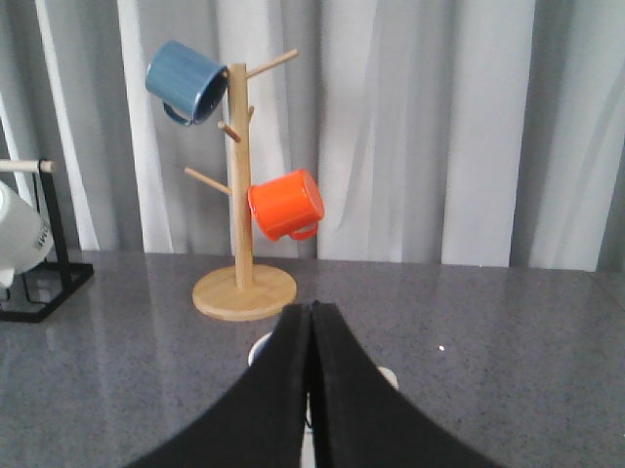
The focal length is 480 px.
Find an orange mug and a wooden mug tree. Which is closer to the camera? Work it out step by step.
Orange mug: pixel (287, 204), depth ≈ 54.7 cm
Wooden mug tree: pixel (244, 292), depth ≈ 60.9 cm
Comparison: 54.7 < 60.9
Closer: orange mug
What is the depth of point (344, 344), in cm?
9.1
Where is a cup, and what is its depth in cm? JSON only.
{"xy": [24, 231], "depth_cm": 53.3}
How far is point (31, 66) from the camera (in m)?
0.68
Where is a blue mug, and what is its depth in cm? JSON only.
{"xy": [189, 83], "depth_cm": 51.3}
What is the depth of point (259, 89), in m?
0.64
